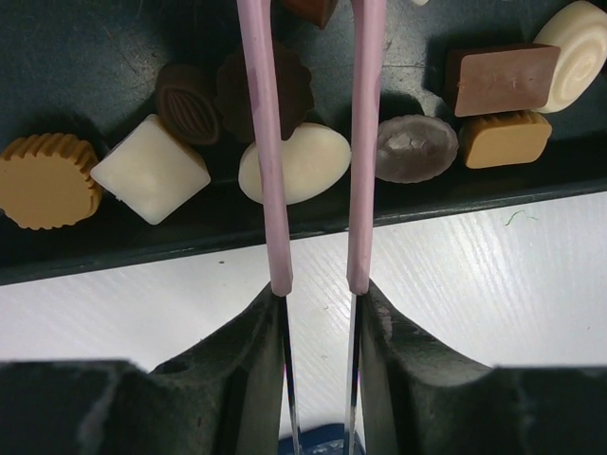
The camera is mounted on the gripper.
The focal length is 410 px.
Along the camera's viewing axis, pixel x=491, y=298 is 228 mm out.
The estimated depth of pixel x=155, y=237 from the camera is 143 mm.
Looking through the camera, pixel x=19, y=34 is about 120 mm away.
